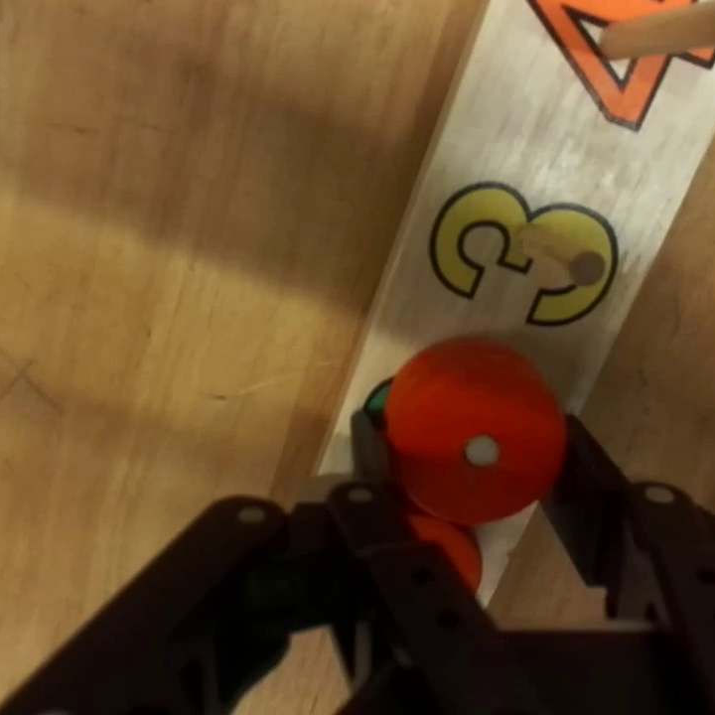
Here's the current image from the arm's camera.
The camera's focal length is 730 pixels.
From the peg seen at (482, 450) to the orange-red disc seen at (456, 401) it is 0.012 m.
Side to side, the width of the orange-red disc is about 0.035 m.
